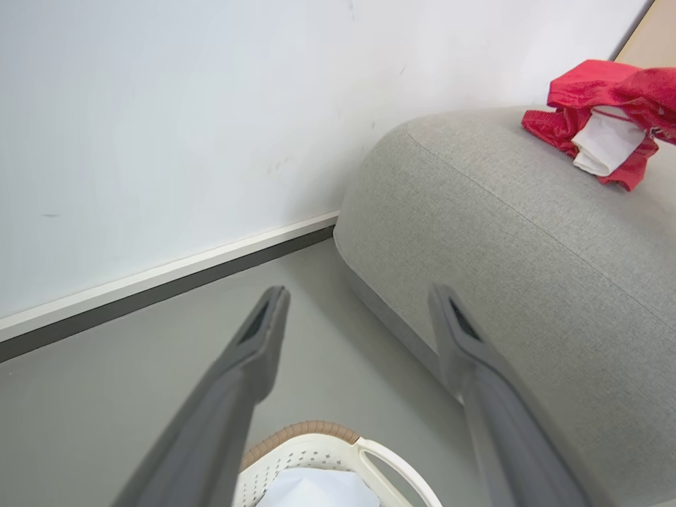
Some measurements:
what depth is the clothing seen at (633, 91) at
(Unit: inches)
Roughly 15.2 in from the viewpoint.
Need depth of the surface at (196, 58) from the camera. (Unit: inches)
Depth: 14.7 in.
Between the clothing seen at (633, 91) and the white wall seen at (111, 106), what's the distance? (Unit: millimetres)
approx 574 mm
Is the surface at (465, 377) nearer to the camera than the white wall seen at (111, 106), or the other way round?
The surface at (465, 377) is nearer.
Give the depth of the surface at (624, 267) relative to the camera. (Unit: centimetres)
The camera is 33.6 cm from the surface at (624, 267).
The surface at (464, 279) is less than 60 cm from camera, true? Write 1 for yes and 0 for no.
1
